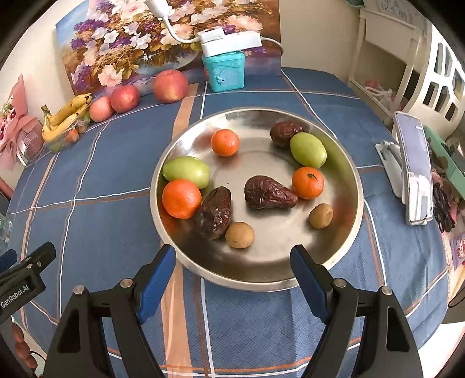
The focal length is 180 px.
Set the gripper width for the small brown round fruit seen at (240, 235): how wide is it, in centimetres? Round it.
around 3 cm
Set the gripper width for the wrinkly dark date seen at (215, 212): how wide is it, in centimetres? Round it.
around 3 cm
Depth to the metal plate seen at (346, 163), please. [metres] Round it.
around 0.18 m
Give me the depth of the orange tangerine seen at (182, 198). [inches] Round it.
around 6 in
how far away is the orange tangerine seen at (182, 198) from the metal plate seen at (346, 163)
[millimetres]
around 186 mm
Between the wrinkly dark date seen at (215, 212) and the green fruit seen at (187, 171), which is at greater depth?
the green fruit
